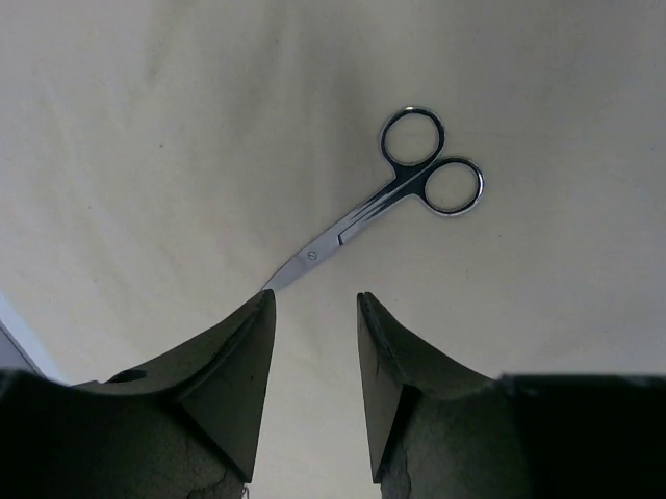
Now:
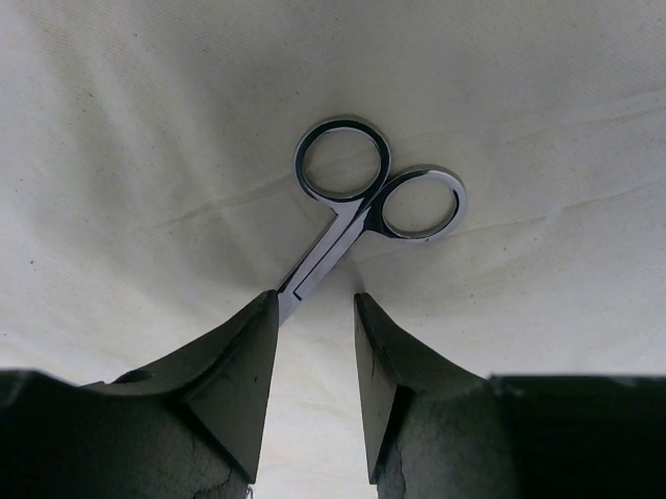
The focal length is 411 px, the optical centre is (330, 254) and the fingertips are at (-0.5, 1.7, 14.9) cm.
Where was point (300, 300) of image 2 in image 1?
[340, 245]
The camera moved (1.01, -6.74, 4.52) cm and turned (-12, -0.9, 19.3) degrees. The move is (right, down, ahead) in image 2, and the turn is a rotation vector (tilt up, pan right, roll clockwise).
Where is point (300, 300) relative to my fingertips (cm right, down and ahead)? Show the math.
Same point in image 1: (340, 245)
Lens distortion: small
Corrected for the turn = (340, 245) rotated by (12, 0.9, -19.3) degrees = (328, 155)
Shift in y = 155 - 300 = -145 px
Pixels from centre = 155 - 254 = -99 px
Depth = (focal length × move down - pixels from centre × move ahead) / shift = (411 × (-6.74) - (-99) × 4.52) / (-145) = (-2770.14 - (-447.48)) / (-145) = -2322.66 / (-145) = 16.0 cm
Right of the camera = (x - centre x) × depth / focal length = (300 - 330) × 16.0 / 411 = -1.2 cm
Down from the camera = (y - centre y) × depth / focal length = (300 - 254) × 16.0 / 411 = 1.8 cm
From the fingertips = (right, down, depth) - fingertips = (-1.2, 1.8, 16.0) - (-0.5, 1.7, 14.9) = (-0.7, 0.1, 1.1) cm
Is that point where the fingertips would close? maybe
